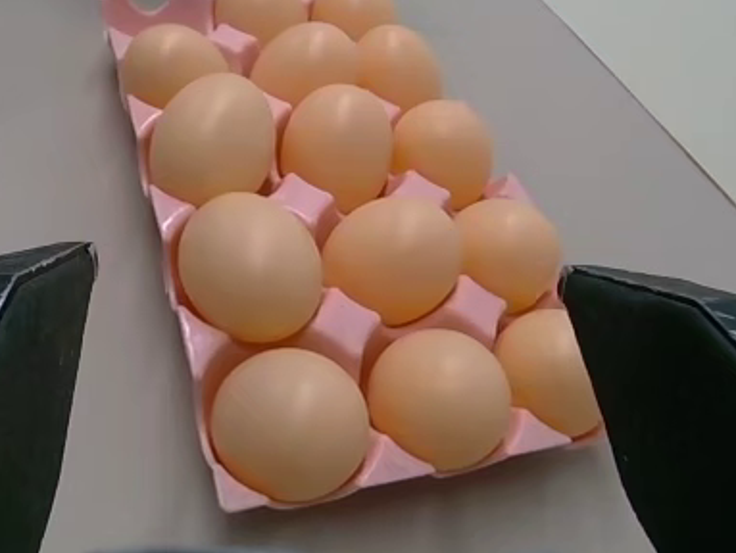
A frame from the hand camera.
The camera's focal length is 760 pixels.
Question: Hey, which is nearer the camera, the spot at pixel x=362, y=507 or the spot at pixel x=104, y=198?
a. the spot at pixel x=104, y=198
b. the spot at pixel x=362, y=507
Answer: b. the spot at pixel x=362, y=507

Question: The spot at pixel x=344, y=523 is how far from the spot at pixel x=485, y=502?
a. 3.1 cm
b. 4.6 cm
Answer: b. 4.6 cm

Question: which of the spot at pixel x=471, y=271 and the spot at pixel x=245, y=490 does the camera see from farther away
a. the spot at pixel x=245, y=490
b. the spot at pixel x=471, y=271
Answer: b. the spot at pixel x=471, y=271

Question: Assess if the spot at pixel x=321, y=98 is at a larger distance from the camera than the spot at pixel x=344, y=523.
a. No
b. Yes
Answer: b. Yes

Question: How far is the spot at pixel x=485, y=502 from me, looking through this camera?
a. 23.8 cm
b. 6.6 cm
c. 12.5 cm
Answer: a. 23.8 cm

